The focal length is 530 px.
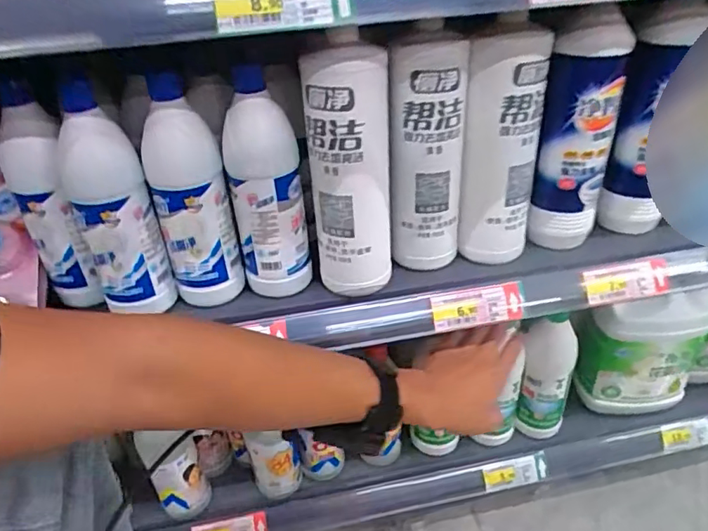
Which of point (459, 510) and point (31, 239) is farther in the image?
point (459, 510)

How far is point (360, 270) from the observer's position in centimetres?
51.3

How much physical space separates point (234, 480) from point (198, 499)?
5.8 cm

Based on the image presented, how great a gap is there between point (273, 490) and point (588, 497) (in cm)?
47.2

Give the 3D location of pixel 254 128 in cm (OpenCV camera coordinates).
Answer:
(-8.7, -12.0, 46.5)

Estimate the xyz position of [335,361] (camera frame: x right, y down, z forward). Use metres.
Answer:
(-0.015, 0.079, 0.437)

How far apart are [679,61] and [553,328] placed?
321mm

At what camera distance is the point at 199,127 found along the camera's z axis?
1.510 feet

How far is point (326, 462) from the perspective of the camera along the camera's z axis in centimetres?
68.7

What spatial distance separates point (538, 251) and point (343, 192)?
24.5 cm

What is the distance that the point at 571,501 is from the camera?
0.79m

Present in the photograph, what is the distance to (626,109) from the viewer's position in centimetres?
52.7

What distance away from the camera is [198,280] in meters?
0.51

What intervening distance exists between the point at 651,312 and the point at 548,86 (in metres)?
0.33

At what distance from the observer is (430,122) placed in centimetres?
47.2

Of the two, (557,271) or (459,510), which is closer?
(557,271)

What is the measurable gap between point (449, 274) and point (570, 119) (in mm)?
189

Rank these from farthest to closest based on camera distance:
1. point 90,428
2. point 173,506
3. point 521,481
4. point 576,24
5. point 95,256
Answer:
point 521,481 > point 173,506 > point 95,256 > point 576,24 > point 90,428

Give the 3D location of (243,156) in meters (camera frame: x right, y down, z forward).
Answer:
(-0.103, -0.101, 0.496)

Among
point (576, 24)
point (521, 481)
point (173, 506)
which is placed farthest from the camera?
point (521, 481)

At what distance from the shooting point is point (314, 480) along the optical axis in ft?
2.34

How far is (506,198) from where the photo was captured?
518mm

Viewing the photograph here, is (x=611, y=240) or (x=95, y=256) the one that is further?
(x=611, y=240)
